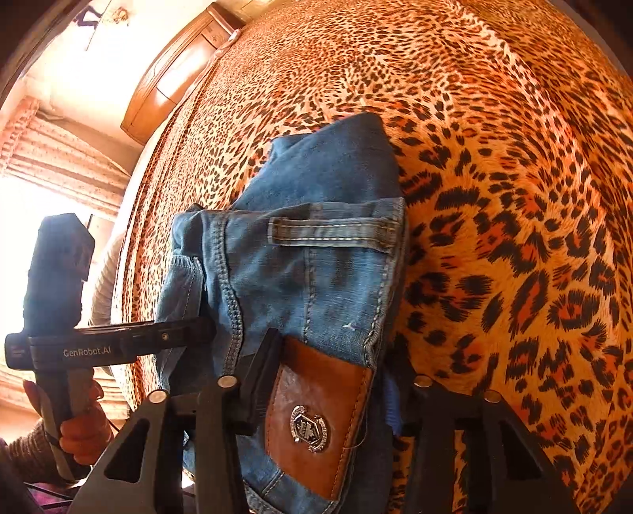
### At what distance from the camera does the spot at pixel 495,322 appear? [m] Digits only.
0.095

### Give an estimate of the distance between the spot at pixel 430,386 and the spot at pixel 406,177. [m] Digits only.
0.120

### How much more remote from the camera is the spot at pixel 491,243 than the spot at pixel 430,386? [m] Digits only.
0.033

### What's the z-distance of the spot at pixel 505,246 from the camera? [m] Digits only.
0.099

